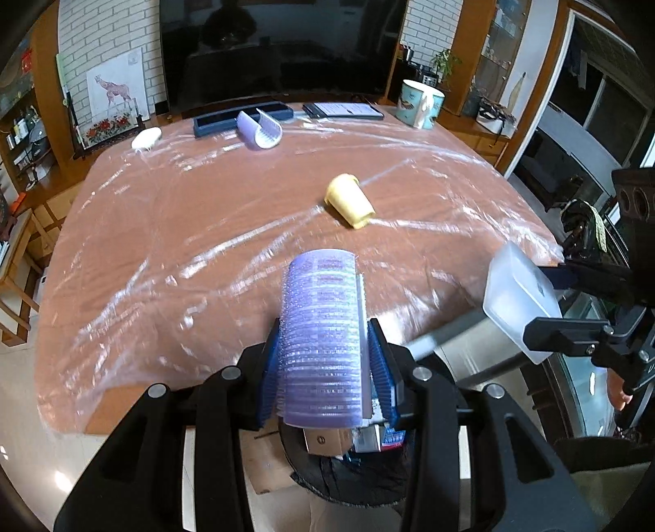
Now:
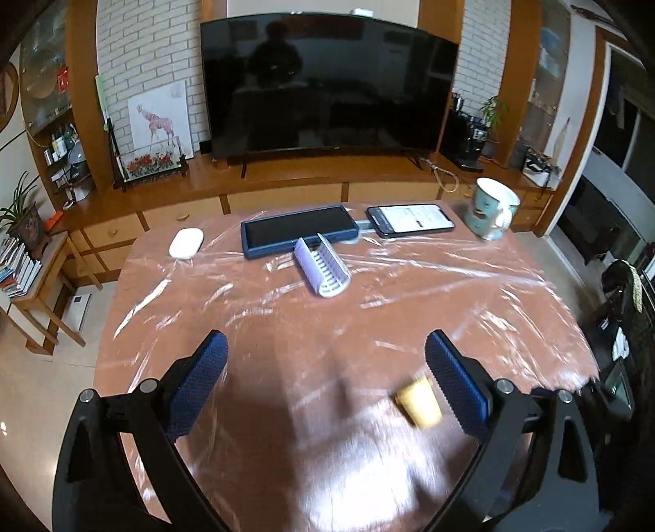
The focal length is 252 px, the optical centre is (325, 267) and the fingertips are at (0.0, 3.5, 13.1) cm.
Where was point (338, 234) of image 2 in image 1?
[276, 114]
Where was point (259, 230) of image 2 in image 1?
[208, 118]
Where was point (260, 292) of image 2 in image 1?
[206, 153]
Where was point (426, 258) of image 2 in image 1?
[355, 130]
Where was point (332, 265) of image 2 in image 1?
[267, 126]
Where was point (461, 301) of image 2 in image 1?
[389, 155]
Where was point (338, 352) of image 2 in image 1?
[270, 178]
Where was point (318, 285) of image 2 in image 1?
[253, 136]
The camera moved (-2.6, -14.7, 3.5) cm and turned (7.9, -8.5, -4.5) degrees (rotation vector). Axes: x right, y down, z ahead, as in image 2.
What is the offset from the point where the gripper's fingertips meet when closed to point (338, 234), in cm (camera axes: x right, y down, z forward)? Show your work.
Match in image 1: (276, 114)
Lens distortion: too large to triangulate
Depth ≈ 33.1 cm
Right of the camera = (x - centre x) * depth / focal length = (338 - 325) * 33.1 / 252 = 1.7 cm
Down from the camera = (y - centre y) * depth / focal length = (234 - 267) * 33.1 / 252 = -4.3 cm
From the fingertips = (right, down, depth) - fingertips = (1.7, -4.3, 33.1) - (0.0, 3.5, 13.1) = (1.7, -7.8, 20.0) cm
Would the fingertips close on that exact spot? no
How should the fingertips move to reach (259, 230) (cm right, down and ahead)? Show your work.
Match in image 1: (208, 118)
Lens distortion: too large to triangulate
Depth ≈ 32.9 cm
Right of the camera ≈ -8.8 cm
Down from the camera ≈ -5.1 cm
From the fingertips = (right, down, depth) - fingertips = (-8.8, -5.1, 32.9) - (0.0, 3.5, 13.1) = (-8.8, -8.6, 19.8) cm
Would the fingertips close on that exact spot? no
